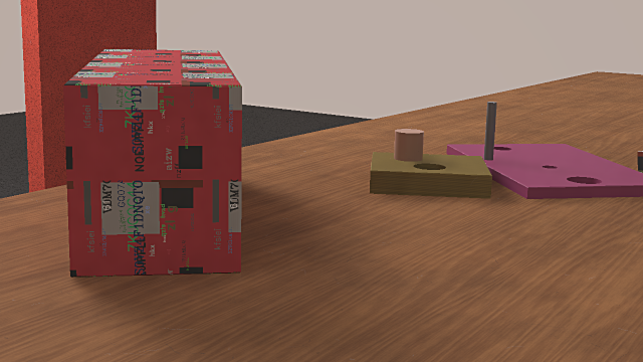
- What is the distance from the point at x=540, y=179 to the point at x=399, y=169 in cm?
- 11.5 centimetres
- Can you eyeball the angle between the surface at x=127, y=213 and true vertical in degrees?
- 0 degrees
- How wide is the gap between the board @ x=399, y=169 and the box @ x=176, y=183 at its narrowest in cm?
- 11.1 centimetres
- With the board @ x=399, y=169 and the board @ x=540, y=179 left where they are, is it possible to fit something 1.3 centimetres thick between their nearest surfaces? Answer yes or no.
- no
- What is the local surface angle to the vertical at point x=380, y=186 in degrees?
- 0 degrees
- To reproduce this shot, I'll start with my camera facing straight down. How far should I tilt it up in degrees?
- 78 degrees
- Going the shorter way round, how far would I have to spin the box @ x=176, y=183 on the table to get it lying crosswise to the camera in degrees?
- 81 degrees
